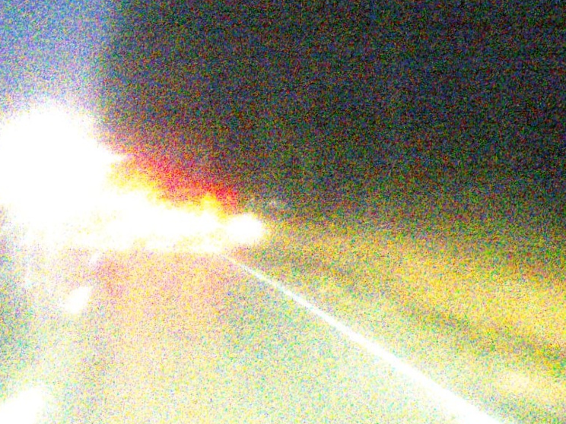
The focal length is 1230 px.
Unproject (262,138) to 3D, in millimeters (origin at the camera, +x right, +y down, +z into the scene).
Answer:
(-1000, -3247, 57191)

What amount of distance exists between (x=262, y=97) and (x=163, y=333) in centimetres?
4706

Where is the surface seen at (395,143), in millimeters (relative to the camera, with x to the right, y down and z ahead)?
(3714, -2170, 41339)

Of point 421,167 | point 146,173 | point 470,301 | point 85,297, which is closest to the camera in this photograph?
point 470,301

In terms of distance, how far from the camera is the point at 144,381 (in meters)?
10.5

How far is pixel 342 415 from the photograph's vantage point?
8.88 meters

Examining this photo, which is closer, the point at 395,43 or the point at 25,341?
the point at 25,341

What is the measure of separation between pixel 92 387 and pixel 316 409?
74.2 inches

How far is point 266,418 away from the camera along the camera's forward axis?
888 cm

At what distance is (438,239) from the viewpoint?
25.2 metres

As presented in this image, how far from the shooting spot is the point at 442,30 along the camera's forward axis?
27074mm

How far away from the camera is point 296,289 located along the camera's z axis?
21551 mm

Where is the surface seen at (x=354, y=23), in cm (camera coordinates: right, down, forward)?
(238, -602, 4144)

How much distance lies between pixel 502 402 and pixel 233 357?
354 cm

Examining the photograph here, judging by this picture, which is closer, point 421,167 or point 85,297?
point 85,297

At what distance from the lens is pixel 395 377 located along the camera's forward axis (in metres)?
11.0

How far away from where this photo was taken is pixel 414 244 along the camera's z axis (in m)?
25.0

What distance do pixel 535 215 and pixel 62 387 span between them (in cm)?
1782

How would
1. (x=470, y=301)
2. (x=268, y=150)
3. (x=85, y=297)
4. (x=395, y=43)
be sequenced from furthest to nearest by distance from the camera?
1. (x=268, y=150)
2. (x=395, y=43)
3. (x=85, y=297)
4. (x=470, y=301)

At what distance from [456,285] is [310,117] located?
105 ft

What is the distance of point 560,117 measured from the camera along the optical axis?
24233 mm

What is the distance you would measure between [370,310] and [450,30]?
1179 cm

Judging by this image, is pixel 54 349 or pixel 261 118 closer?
pixel 54 349
